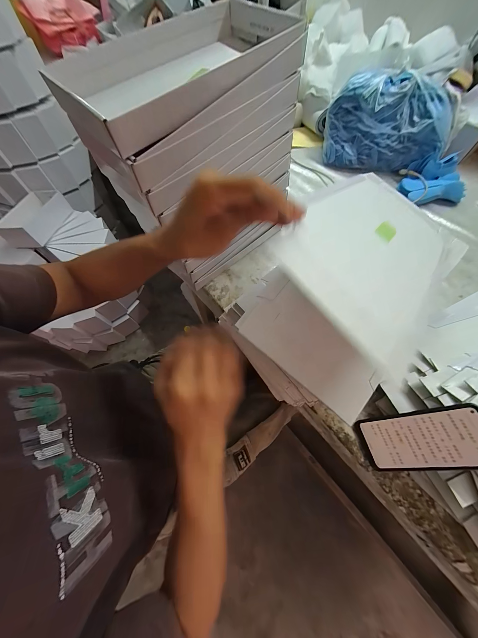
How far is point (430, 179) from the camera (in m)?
0.571
